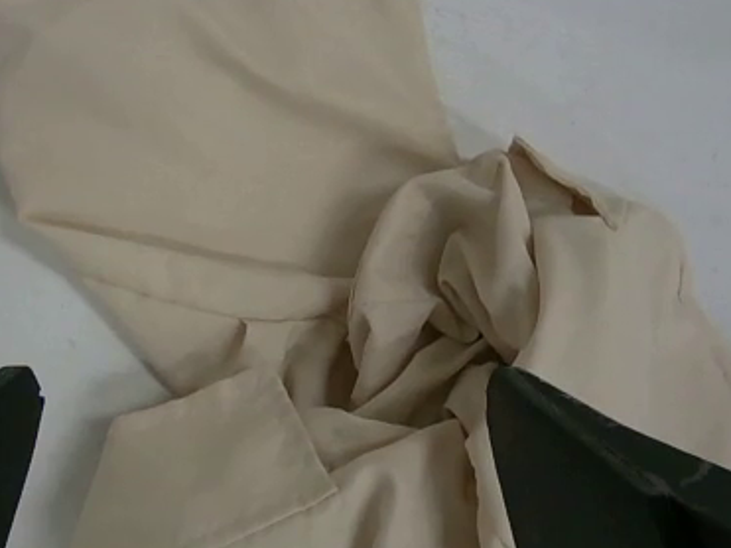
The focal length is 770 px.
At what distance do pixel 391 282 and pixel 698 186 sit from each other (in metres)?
0.240

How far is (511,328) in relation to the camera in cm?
31.9

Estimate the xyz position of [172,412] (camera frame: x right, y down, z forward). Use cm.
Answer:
(-8.0, 5.7, 31.1)

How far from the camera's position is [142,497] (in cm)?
29.0

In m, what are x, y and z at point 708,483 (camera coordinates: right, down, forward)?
(0.039, 0.024, 0.091)

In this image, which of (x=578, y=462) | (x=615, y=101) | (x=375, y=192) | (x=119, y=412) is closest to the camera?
(x=578, y=462)

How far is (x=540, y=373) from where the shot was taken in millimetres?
306

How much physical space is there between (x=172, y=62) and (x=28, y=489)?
0.652ft

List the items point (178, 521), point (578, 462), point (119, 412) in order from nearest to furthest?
point (578, 462) → point (178, 521) → point (119, 412)

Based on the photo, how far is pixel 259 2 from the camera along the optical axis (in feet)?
1.213

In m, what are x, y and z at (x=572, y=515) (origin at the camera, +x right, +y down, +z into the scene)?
(0.028, 0.033, 0.107)

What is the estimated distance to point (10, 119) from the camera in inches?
12.52

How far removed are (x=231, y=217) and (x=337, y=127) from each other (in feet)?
0.237

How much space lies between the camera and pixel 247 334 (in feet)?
1.151

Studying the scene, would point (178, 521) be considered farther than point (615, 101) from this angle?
No

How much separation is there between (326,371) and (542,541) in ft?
0.796

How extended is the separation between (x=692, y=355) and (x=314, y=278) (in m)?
0.224

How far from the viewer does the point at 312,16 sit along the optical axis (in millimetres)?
378

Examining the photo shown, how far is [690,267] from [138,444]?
336 millimetres

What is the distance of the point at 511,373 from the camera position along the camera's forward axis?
141 millimetres

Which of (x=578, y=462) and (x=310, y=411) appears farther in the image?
(x=310, y=411)

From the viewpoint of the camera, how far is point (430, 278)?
1.181ft
